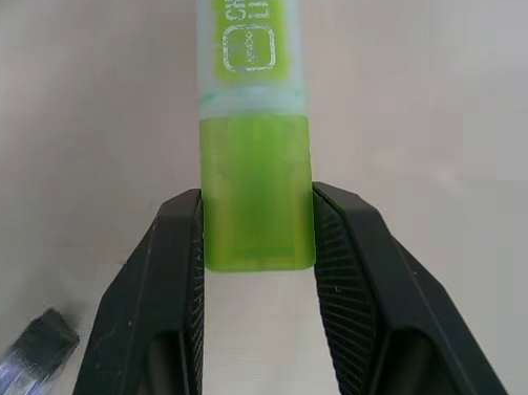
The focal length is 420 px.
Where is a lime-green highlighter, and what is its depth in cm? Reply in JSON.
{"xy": [254, 132], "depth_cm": 8.6}
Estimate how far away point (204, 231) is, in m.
0.088
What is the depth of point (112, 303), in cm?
6.3
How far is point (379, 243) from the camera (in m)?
0.068
